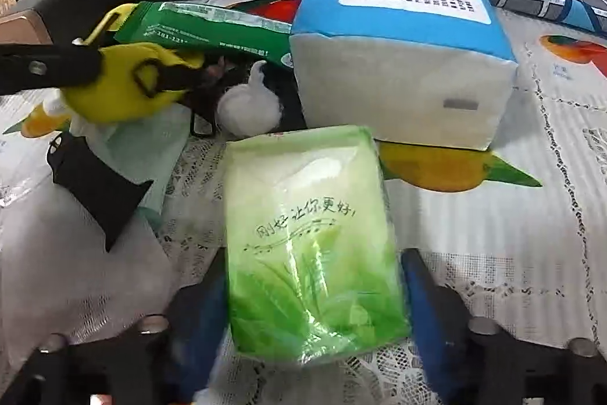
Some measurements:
1. the green tissue pack near (x=311, y=241) how wide
I need it in centimetres.
5.1 cm
2. camera to the green tissue pack near (x=311, y=241) distance pls
I need it in centimetres.
10.4 cm
